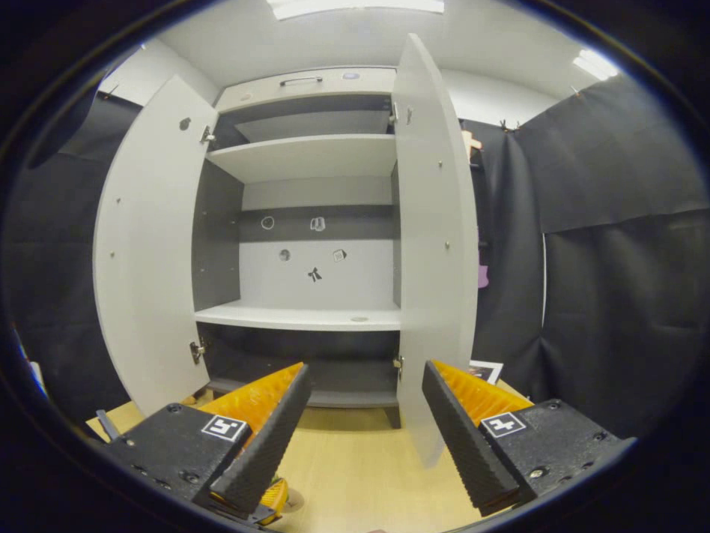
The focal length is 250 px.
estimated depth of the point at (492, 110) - 95.3 centimeters
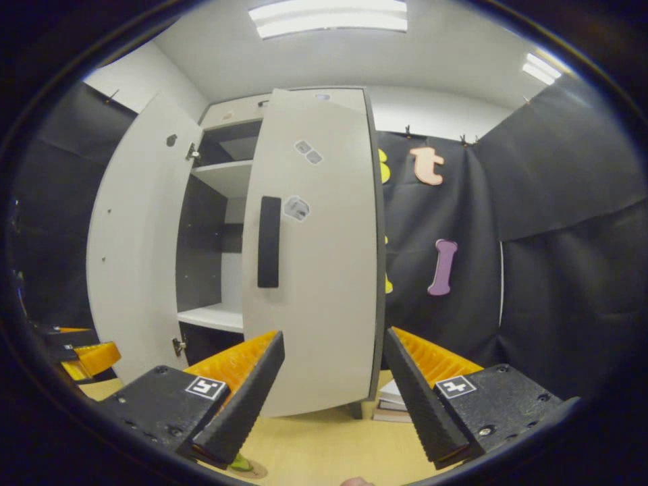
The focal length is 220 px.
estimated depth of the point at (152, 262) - 39.3 centimeters
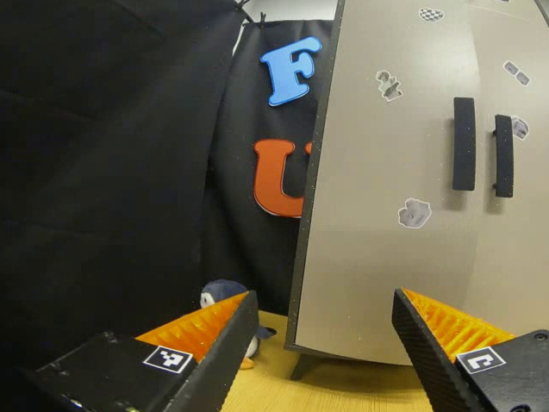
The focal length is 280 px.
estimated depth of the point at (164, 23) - 57.8 centimeters
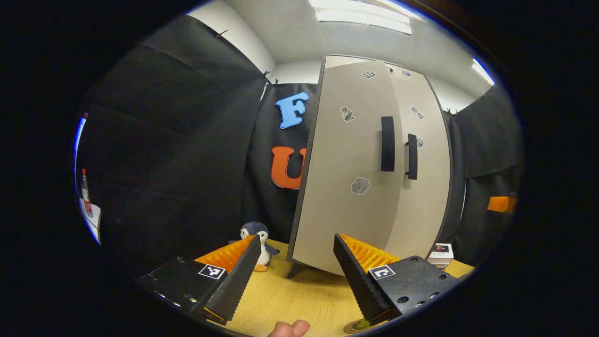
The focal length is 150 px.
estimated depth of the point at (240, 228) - 86.8 centimeters
